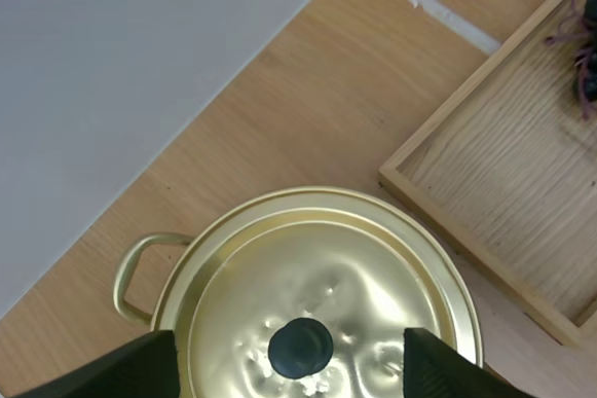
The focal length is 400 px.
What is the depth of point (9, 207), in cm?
33.7
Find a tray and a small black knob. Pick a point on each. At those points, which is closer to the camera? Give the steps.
Tray: at (531, 187), depth: about 26.0 cm
Small black knob: at (300, 350), depth: about 17.3 cm
Depths: 17.3 < 26.0
Answer: small black knob
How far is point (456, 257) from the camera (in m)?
0.267
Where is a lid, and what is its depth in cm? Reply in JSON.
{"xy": [289, 303], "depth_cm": 20.3}
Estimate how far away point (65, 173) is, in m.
0.334
